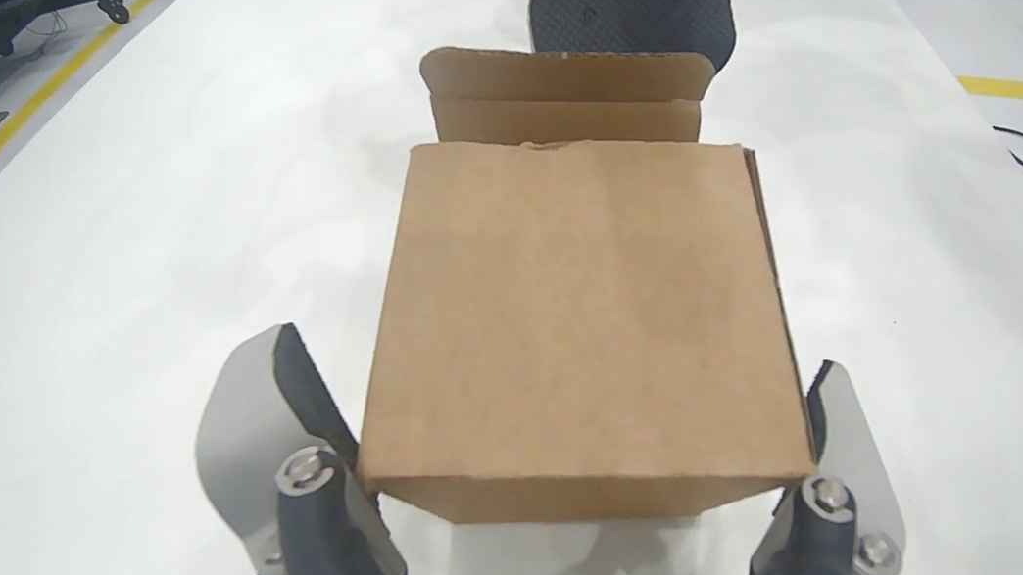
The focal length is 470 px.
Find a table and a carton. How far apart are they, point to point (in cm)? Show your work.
Table: at (170, 207), depth ≈ 22.4 cm
Carton: at (584, 326), depth ≈ 9.4 cm
Offset in the image plane ≈ 21.5 cm
Depth offset = 22.4 − 9.4 = 13.0 cm
Total distance = √(offset in the image plane² + depth offset²) = √(21.5² + 13.0²) = 25.1 cm
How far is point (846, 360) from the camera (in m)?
0.187
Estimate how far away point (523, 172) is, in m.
0.115
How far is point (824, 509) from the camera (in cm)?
7.9
